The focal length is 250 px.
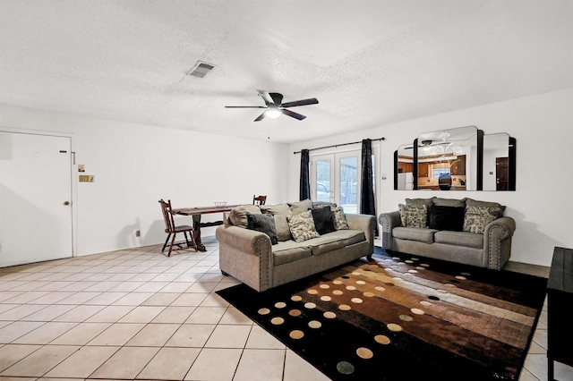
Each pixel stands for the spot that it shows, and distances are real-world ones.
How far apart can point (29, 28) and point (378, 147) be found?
5119 mm

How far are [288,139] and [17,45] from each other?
507 cm

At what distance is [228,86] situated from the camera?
10.2 feet

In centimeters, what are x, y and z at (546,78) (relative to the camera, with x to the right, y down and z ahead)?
(300, -130, 293)

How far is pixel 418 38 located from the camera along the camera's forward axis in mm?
2139

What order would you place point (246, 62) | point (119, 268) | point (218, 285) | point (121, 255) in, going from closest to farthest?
1. point (246, 62)
2. point (218, 285)
3. point (119, 268)
4. point (121, 255)

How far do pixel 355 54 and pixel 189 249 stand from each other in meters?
4.08

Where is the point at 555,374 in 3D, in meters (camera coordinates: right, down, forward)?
(1.67, 1.14, 1.57)

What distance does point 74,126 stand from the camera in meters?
4.23

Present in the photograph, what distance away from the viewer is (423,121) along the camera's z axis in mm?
4613

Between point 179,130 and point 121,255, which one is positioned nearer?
point 121,255

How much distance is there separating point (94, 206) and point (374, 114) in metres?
5.09

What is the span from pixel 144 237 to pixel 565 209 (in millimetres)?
6622

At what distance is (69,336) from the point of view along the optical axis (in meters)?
1.97

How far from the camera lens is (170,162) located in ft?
17.1

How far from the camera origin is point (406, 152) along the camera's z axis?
15.8ft

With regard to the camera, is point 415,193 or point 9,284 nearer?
point 9,284

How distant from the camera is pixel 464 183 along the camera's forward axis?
163 inches

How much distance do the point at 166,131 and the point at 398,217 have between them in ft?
15.5

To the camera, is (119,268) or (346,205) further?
(346,205)

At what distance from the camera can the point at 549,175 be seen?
3.42 m

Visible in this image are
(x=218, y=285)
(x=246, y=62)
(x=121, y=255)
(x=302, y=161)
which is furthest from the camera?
(x=302, y=161)

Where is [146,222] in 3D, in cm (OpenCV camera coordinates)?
(-272, 62, 494)
